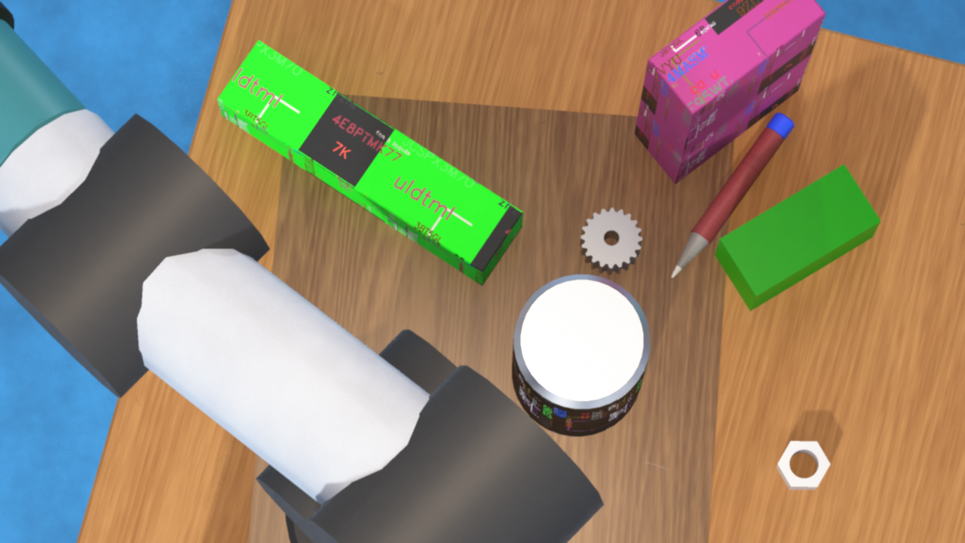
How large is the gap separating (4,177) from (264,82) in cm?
23.2

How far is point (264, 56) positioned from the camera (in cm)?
212.0

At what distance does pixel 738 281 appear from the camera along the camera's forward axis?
2117 mm

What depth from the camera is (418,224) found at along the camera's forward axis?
82.74 inches

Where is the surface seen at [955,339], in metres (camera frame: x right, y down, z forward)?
(0.270, 0.039, 2.134)

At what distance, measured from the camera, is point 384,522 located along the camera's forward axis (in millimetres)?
1830

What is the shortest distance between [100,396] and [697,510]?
89.8 centimetres

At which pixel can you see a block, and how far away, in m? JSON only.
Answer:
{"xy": [797, 237], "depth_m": 2.096}

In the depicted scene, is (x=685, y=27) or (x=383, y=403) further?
(x=685, y=27)

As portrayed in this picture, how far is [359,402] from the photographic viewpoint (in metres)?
1.863

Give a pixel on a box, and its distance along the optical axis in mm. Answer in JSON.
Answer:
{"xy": [370, 162], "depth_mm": 2108}

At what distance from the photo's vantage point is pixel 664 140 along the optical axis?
2.090m

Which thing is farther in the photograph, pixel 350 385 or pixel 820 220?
pixel 820 220

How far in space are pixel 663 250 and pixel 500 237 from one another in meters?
0.102

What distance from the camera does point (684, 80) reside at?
6.500 ft

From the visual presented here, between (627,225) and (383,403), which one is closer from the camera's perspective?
(383,403)

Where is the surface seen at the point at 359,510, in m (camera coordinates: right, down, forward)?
(-0.060, 0.117, 1.838)

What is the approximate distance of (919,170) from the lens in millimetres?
2152
